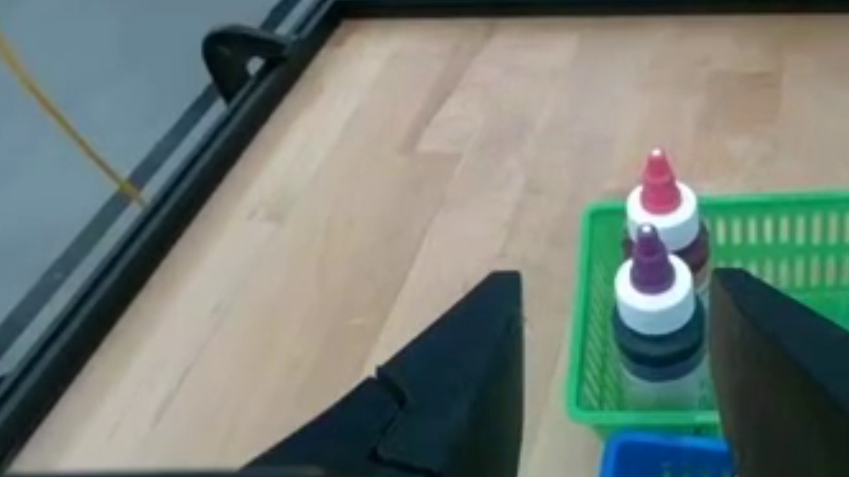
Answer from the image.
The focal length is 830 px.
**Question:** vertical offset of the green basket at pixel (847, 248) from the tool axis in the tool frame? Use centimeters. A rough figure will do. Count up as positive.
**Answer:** -11

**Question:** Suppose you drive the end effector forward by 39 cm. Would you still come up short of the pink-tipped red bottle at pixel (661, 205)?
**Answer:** no

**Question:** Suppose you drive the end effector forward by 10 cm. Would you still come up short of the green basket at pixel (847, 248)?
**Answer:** yes

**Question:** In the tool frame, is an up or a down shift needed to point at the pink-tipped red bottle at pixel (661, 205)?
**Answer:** down

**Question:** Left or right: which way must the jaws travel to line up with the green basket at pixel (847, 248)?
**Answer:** right

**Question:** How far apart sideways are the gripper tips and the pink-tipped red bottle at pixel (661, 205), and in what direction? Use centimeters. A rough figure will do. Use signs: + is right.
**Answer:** 4

